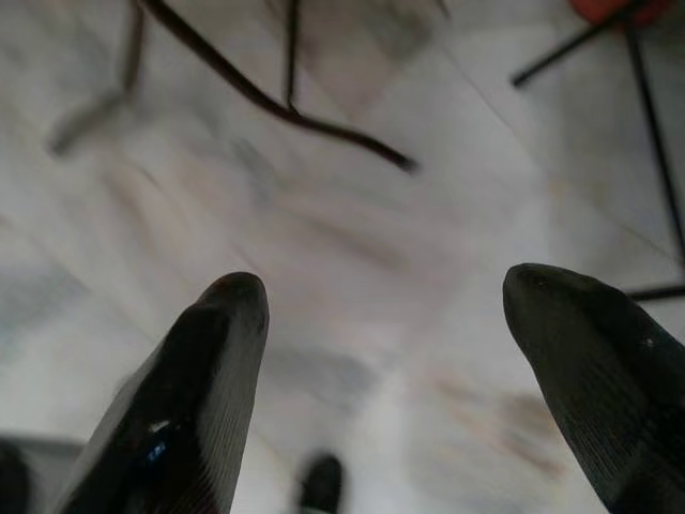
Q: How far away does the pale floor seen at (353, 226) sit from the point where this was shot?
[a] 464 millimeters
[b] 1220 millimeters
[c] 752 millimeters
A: [c]
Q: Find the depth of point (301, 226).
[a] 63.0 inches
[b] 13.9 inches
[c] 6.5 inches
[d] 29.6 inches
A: [d]
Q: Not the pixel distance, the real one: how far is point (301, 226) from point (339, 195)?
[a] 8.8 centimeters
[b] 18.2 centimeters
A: [a]
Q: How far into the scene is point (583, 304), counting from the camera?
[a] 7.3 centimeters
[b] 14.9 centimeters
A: [a]
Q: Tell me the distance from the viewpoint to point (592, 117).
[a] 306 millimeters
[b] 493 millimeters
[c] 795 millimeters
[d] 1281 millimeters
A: [c]
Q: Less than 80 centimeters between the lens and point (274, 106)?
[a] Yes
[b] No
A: [a]
